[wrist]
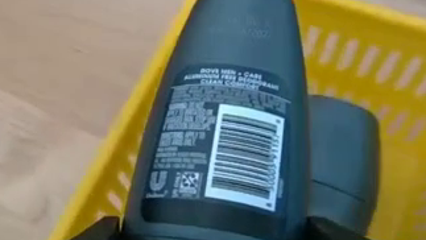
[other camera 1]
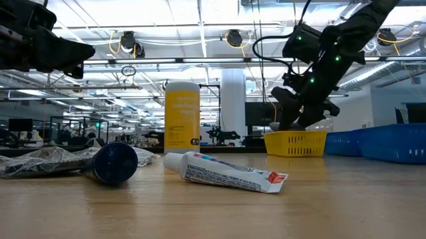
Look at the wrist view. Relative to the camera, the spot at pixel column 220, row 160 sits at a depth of 95 mm.
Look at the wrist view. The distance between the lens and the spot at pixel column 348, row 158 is 137 mm.
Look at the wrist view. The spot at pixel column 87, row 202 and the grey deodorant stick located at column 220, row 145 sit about 46 mm from each other.
